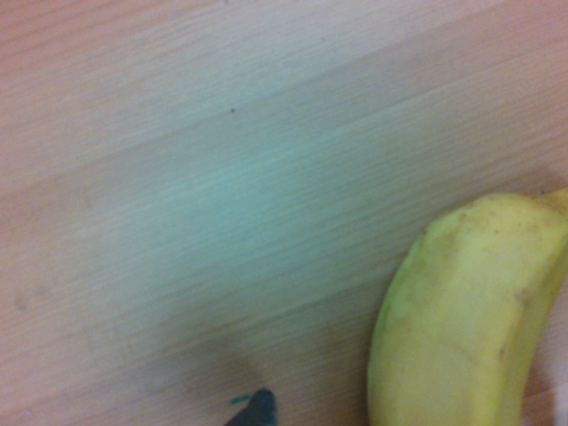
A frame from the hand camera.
please estimate depth for the surface at x=183, y=308
Give it in cm. -> I'd estimate 13.9 centimetres.
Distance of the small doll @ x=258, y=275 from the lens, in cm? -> I can't answer that: there isn't a small doll in the photo.
Where in the image do you see a banana, and how far from the camera (in cm)? -> x=461, y=320, 11.2 centimetres
